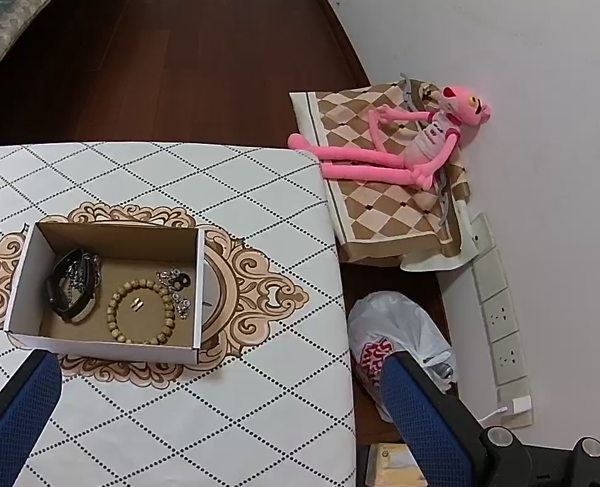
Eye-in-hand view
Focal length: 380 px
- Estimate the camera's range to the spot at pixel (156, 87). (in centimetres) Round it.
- The camera is 119 centimetres from the spot at pixel (156, 87).
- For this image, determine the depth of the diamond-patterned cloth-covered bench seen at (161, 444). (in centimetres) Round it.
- Somewhere near 32 centimetres.
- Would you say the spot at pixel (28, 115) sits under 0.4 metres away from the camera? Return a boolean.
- False
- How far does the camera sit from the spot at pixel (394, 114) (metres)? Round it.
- Maybe 0.88 metres.
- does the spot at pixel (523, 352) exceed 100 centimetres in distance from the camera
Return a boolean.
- False
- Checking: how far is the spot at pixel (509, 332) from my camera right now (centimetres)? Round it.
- Estimated at 66 centimetres.
